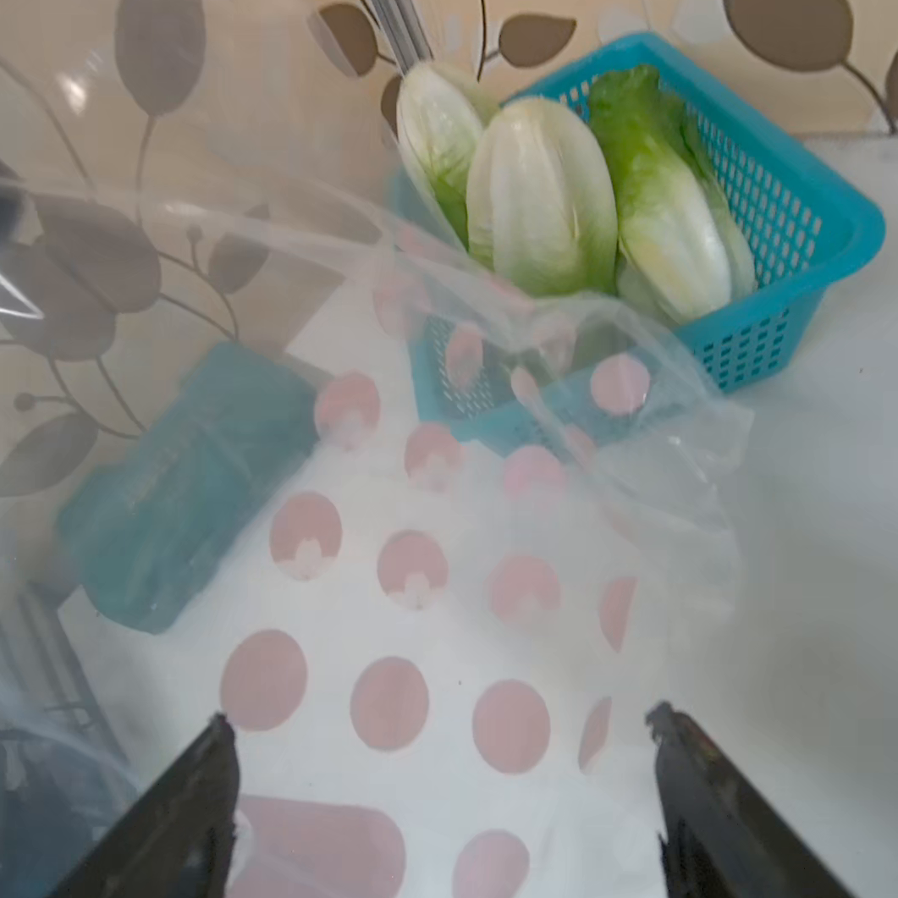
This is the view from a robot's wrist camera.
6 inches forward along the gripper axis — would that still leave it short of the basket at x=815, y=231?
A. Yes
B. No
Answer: A
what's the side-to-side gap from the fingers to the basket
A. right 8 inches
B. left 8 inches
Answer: A
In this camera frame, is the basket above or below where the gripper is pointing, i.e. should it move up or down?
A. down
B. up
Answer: B
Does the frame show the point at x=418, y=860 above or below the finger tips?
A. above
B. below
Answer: B
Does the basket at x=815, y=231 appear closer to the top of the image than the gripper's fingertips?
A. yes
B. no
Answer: A
